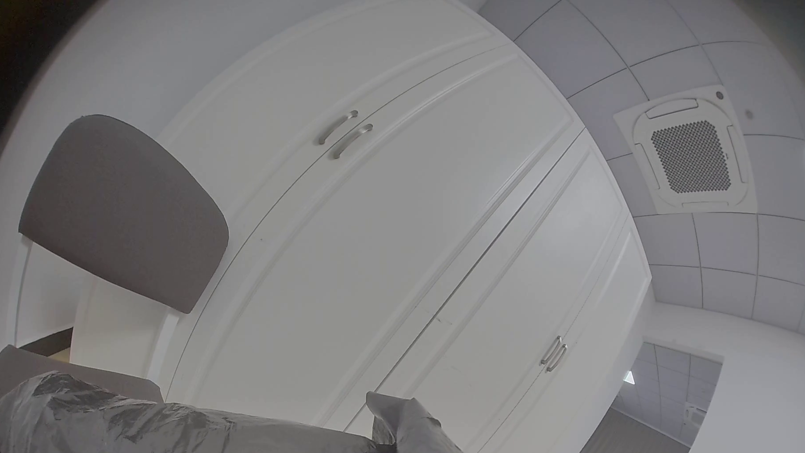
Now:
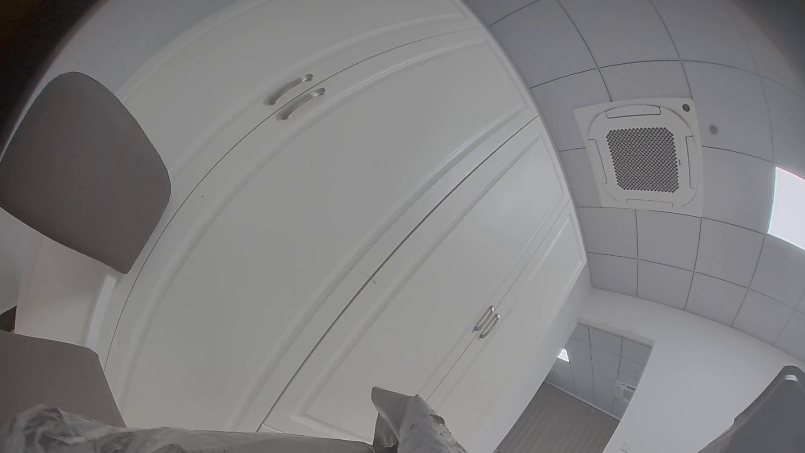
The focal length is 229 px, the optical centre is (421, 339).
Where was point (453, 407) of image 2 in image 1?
[519, 441]
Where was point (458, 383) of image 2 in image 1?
[524, 419]
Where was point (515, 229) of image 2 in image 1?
[578, 252]
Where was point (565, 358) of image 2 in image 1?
[631, 381]
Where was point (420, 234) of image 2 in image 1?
[483, 266]
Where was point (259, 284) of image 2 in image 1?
[322, 324]
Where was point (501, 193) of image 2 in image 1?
[561, 214]
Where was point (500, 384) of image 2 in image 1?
[568, 417]
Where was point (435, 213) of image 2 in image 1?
[498, 243]
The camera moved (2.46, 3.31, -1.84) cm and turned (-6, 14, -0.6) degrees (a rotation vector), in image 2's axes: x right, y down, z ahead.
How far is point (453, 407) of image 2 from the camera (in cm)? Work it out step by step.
Match in image 1: (519, 441)
Lens distortion: too large to triangulate
Depth by eye: about 82.3 cm
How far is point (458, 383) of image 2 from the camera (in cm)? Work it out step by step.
Match in image 1: (524, 419)
Lens distortion: too large to triangulate
Depth by eye: about 79.0 cm
